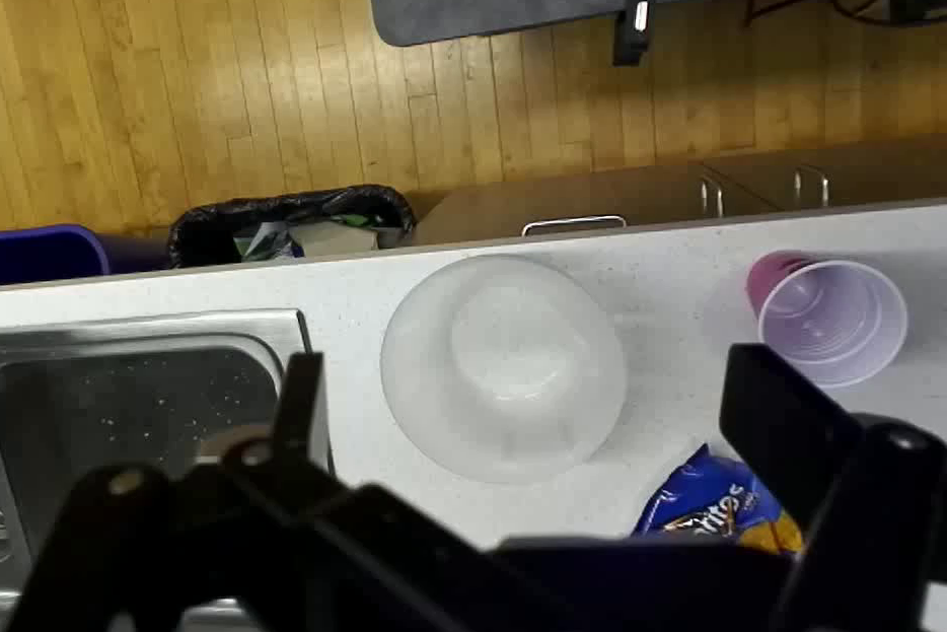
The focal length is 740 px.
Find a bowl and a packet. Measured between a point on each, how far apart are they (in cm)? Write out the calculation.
Bowl: pixel (440, 415), depth ≈ 69.8 cm
Packet: pixel (704, 500), depth ≈ 66.5 cm
Difference across the image ≈ 24.4 cm
Depth difference = 69.8 - 66.5 = 3.3 cm
Distance = sqrt(difference across the image^2 + depth difference^2) = sqrt(24.4^2 + 3.3^2) = 24.6 cm
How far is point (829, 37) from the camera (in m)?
1.482
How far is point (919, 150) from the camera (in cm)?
133.1
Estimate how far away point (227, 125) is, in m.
1.788
